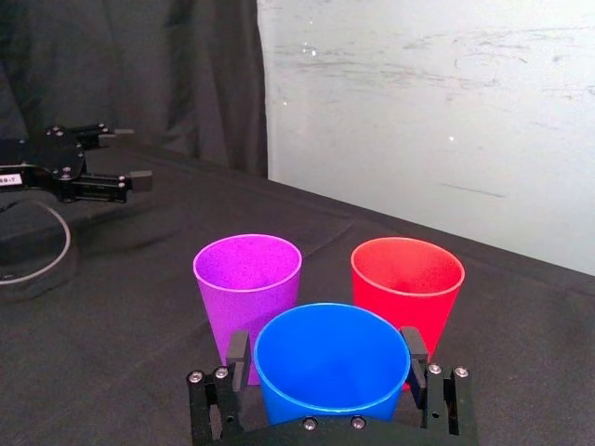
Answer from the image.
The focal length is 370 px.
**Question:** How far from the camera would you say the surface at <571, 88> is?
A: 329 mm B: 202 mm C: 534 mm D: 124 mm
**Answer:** C: 534 mm

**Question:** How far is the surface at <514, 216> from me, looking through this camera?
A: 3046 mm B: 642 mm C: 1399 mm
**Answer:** B: 642 mm

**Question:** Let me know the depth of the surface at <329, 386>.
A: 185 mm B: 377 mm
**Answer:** A: 185 mm

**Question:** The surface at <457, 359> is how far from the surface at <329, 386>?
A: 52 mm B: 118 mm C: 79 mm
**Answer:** B: 118 mm

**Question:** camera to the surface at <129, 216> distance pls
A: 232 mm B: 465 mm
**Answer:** B: 465 mm

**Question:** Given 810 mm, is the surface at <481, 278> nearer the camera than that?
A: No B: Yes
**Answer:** B: Yes

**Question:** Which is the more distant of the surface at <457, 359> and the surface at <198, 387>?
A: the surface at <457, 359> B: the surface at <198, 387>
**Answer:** A: the surface at <457, 359>

